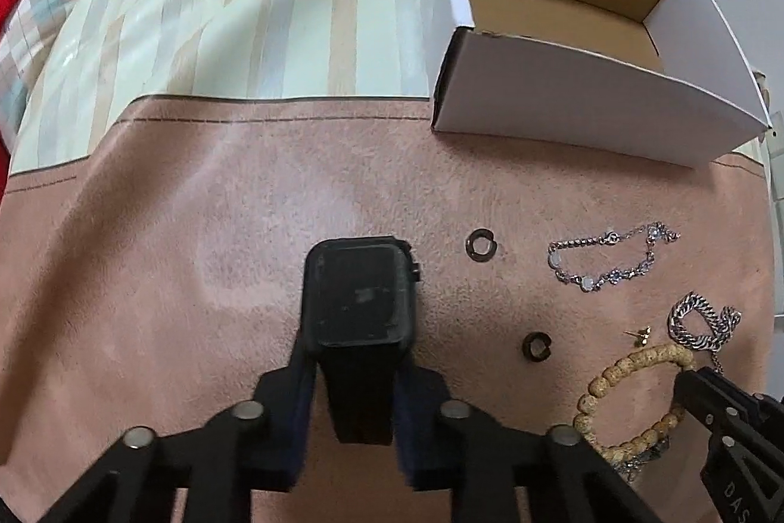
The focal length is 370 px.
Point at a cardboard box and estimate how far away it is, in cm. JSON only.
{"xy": [562, 29], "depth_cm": 16.3}
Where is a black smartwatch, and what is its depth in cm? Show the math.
Pixel: (357, 325)
Opposite edges: (300, 333), (413, 343)
Apparent size = √((413 - 300)² + (343 - 333)²) = 113 px
Real size ≈ 3.2 cm
Distance = focal length × real size / apparent size = 370 × 3.2 / 113 = 10.5 cm
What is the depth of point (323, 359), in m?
0.100
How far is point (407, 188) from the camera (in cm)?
15.4
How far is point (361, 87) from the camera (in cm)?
16.3
